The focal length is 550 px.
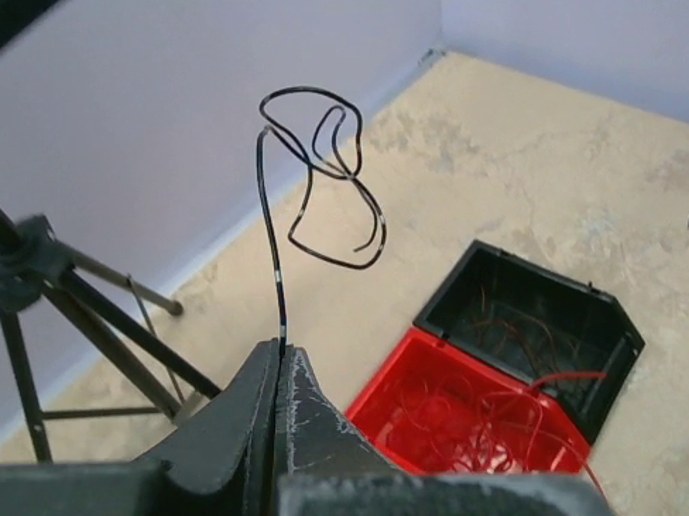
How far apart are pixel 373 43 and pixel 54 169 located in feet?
1.64

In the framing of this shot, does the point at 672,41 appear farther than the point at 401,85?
No

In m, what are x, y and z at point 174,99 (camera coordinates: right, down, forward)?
(-0.193, -0.180, 0.615)

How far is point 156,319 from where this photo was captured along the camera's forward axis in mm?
668

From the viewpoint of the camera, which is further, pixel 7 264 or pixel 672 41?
pixel 672 41

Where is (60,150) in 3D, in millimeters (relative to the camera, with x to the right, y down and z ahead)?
(-289, -110, 541)

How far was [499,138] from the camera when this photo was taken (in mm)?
772

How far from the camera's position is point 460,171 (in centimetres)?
74.4

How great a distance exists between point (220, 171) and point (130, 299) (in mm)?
201

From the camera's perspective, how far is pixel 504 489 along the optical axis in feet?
0.11

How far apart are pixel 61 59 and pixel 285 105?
30.8 centimetres

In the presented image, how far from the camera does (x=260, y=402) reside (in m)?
0.10

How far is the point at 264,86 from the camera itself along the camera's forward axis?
70.8 centimetres

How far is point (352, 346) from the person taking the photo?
23.86 inches

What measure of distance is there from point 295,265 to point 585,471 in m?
0.38

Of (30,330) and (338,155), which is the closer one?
(30,330)

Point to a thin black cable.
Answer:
[322, 179]

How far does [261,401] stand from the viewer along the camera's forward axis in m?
0.10
